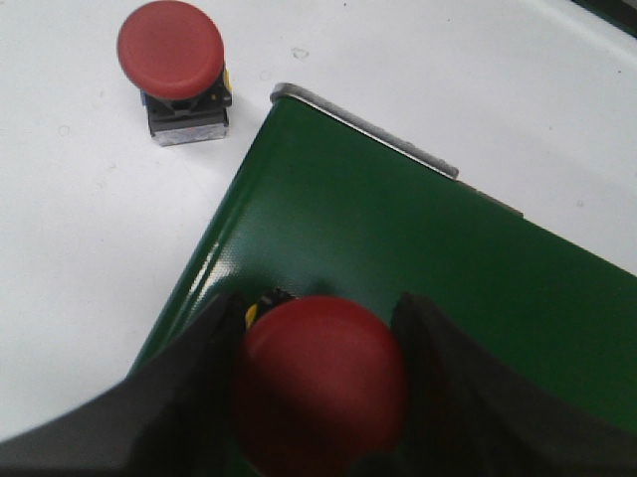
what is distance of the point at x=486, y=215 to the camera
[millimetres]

approximately 198 millimetres

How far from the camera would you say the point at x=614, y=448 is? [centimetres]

approximately 6.2 centimetres

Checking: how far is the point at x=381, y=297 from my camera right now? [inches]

approximately 7.3 inches

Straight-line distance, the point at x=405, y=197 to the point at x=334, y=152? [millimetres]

approximately 33 millimetres

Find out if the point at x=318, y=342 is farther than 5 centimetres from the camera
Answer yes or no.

yes

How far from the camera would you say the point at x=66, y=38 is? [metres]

approximately 0.250 metres

